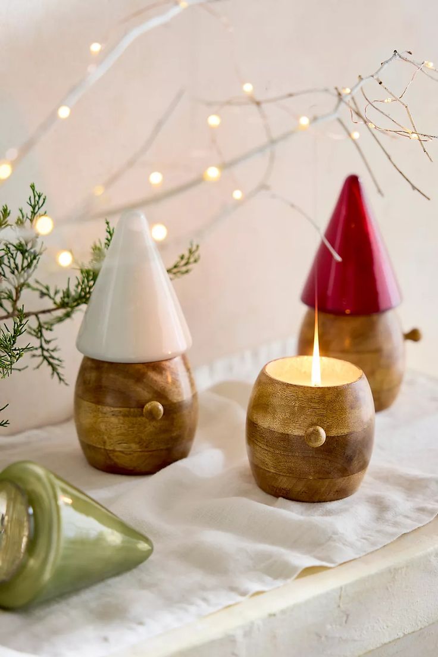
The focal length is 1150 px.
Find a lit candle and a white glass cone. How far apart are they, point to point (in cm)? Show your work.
Lit candle: pixel (310, 428), depth ~ 77.2 cm
White glass cone: pixel (133, 303), depth ~ 81.7 cm
Offset in the image plane ~ 14.9 cm
Depth offset = 81.7 - 77.2 = 4.5 cm
Straight-line distance = sqrt(offset in the image plane**2 + depth offset**2) = sqrt(14.9**2 + 4.5**2) = 15.6 cm
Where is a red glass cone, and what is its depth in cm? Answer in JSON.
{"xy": [356, 263], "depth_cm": 93.6}
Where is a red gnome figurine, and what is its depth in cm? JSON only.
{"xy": [357, 297], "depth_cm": 93.0}
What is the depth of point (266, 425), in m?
0.790
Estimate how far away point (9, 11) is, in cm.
84.9
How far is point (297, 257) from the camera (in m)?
1.106
